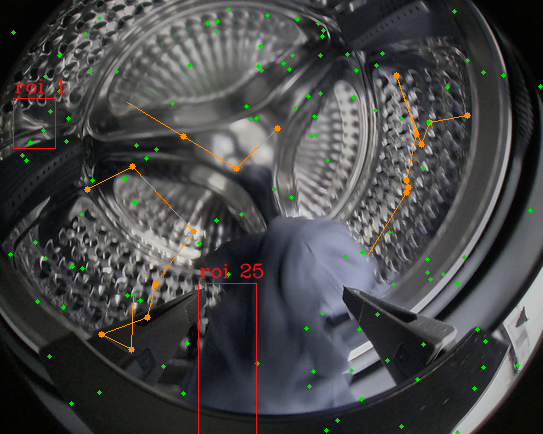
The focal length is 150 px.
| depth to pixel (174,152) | 16.1 cm |
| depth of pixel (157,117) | 13.3 cm |
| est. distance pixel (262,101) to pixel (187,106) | 9.2 cm |
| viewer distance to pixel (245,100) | 14.6 cm |
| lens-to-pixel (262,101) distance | 15.0 cm |
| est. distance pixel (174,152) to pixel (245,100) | 11.0 cm |
